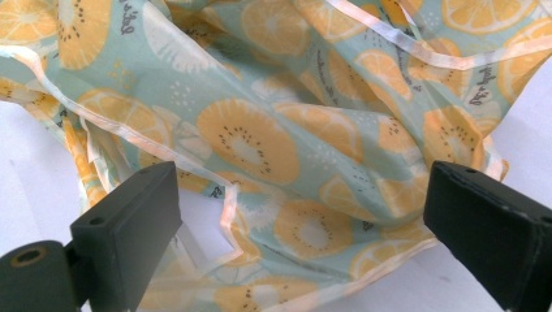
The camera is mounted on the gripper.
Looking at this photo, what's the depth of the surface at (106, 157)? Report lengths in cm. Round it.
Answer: 21 cm
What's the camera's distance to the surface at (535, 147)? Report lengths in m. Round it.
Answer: 0.20 m
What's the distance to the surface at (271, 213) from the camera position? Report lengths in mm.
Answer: 149 mm
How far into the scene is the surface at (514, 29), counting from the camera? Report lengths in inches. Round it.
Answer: 6 in
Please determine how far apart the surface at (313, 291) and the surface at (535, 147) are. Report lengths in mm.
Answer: 199 mm
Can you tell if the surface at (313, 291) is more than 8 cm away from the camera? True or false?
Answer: true
